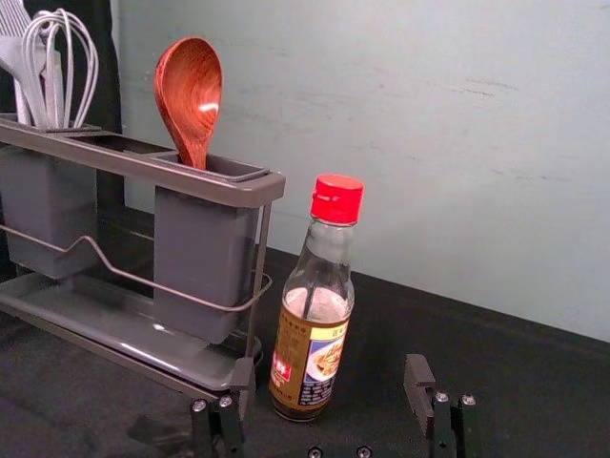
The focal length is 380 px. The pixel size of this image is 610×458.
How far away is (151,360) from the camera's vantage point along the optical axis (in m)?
0.279

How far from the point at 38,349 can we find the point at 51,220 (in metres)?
0.100

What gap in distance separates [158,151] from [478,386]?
1.117ft

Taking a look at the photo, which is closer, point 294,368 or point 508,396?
point 294,368

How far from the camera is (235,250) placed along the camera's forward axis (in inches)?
9.44

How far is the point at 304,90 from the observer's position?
2.471ft

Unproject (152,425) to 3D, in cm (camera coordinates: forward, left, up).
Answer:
(24.6, 10.0, -12.9)

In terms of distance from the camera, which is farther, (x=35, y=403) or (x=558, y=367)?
(x=558, y=367)

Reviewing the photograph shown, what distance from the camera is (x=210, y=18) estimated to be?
0.766 m

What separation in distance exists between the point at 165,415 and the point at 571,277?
751 mm

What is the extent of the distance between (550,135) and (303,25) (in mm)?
492

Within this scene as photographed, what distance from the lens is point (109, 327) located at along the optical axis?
30.8 cm

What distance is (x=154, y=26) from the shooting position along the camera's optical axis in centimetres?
80.7

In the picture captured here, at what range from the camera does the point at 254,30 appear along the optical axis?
29.40 inches

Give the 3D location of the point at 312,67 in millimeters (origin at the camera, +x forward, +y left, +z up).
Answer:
(736, -15, 320)

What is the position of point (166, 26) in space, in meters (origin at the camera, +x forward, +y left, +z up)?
(0.800, 0.297, 0.438)

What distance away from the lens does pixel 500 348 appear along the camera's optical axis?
393mm

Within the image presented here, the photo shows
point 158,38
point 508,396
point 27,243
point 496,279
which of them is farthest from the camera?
point 158,38

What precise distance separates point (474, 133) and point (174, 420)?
2.173 feet

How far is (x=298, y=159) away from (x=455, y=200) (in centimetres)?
32.7

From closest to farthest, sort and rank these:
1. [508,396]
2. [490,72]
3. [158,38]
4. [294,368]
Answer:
[294,368] < [508,396] < [490,72] < [158,38]

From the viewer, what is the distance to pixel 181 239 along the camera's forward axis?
24.2cm

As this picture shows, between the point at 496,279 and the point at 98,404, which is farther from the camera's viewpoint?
the point at 496,279
